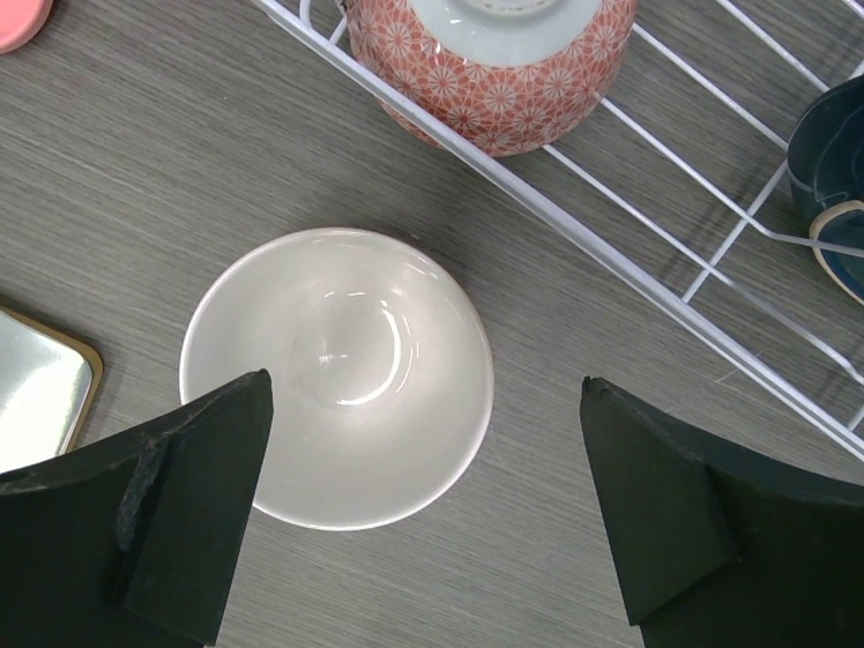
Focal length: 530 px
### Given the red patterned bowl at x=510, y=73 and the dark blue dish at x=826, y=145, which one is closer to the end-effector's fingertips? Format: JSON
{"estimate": "red patterned bowl"}

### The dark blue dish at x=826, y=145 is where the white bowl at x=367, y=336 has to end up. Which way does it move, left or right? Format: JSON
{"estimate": "right"}

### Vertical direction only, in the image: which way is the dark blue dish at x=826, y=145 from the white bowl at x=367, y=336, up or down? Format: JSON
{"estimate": "up"}

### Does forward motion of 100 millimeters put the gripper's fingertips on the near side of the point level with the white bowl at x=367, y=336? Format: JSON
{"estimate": false}

